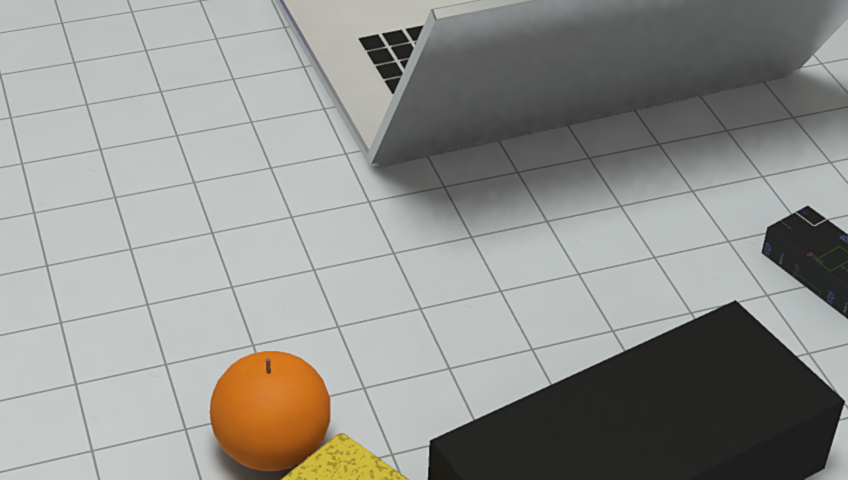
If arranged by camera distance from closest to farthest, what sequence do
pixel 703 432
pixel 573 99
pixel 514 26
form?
pixel 703 432
pixel 514 26
pixel 573 99

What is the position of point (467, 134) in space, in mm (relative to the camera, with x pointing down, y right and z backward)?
(-73, 30, -1096)

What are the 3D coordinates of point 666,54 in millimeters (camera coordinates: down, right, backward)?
(-125, 163, -1070)

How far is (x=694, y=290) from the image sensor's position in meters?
1.02

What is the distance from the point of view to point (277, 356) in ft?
2.89

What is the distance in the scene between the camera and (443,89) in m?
1.00

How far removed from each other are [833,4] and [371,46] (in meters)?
0.34

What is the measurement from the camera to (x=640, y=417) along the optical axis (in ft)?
2.81

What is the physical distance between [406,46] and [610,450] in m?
0.45

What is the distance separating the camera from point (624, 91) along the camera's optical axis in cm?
111.4

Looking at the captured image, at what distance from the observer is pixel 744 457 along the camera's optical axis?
844 mm

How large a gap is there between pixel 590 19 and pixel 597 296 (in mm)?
176

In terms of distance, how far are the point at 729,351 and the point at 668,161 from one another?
25.0 centimetres

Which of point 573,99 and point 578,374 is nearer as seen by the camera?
point 578,374

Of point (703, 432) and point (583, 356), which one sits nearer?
point (703, 432)

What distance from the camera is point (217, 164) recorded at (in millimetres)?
1098

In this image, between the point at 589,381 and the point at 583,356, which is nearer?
the point at 589,381

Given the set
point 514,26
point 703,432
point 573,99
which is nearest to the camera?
point 703,432

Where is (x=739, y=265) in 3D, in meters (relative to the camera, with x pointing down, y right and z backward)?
(0.017, 0.206, -1.037)

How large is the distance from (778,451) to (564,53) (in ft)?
0.97

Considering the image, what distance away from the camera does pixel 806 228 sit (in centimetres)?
102.9

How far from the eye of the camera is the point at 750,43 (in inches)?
43.38

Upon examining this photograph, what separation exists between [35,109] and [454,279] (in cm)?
34.2
